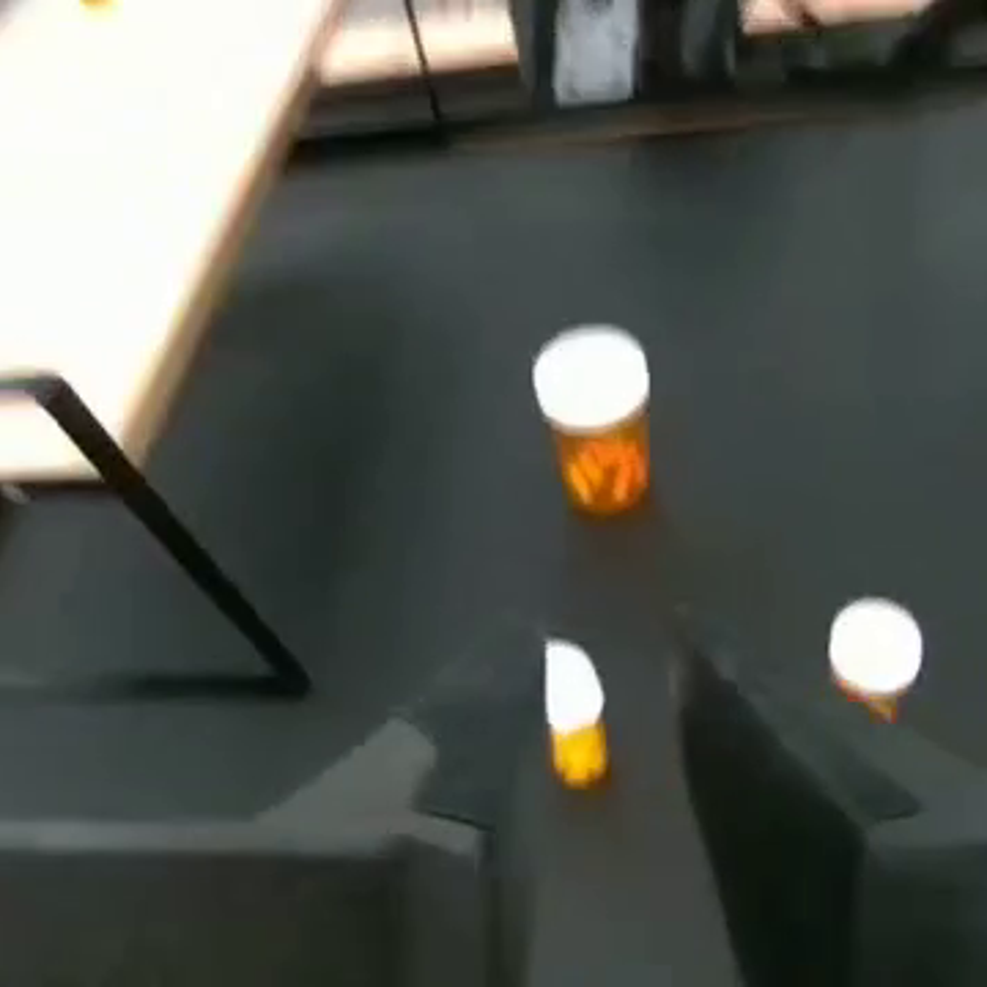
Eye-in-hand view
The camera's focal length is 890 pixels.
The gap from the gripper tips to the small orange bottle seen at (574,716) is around 0.176 metres.
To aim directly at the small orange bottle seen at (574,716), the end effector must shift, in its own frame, down.
